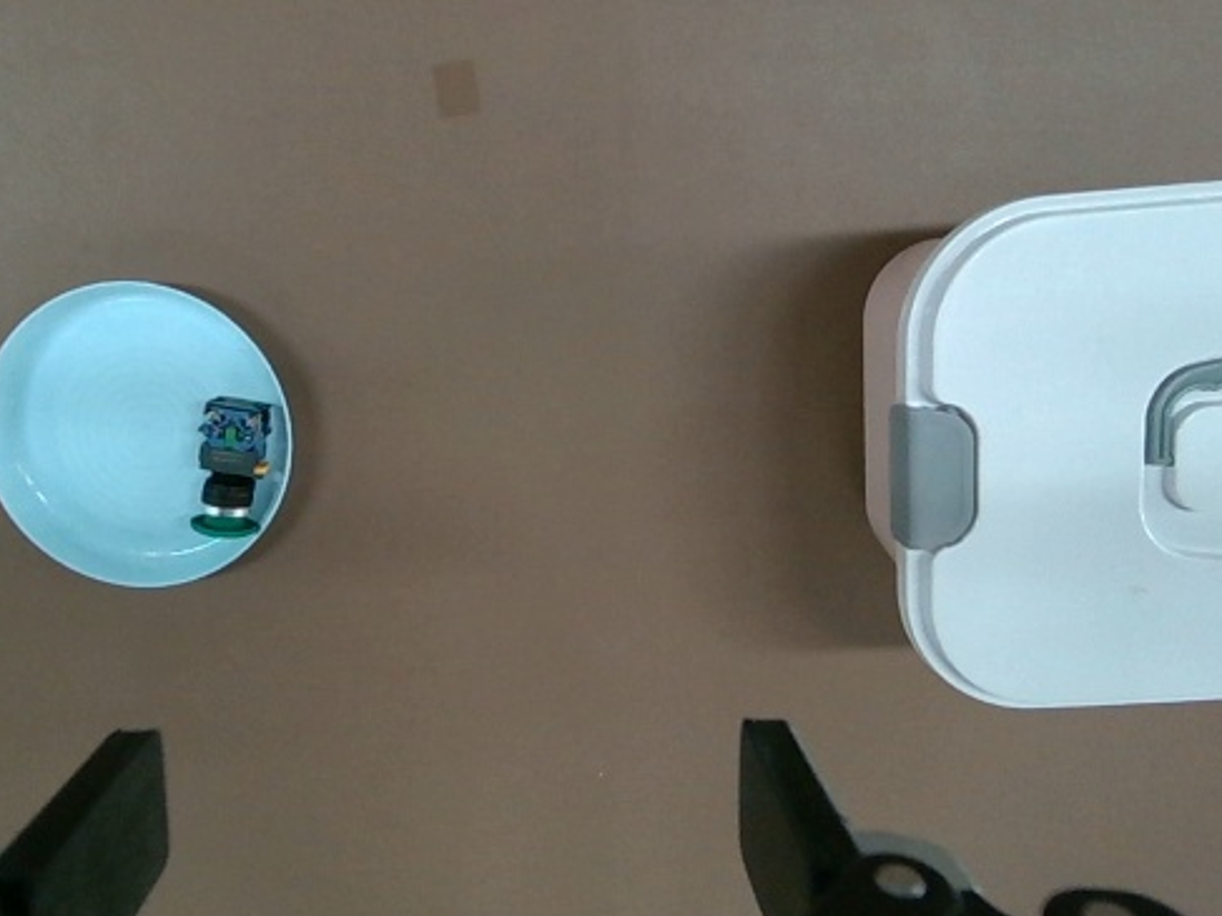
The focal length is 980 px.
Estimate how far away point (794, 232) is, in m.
0.557
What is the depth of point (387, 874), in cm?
63.1
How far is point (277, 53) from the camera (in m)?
0.545
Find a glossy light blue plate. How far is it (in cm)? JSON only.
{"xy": [101, 380], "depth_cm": 57.4}
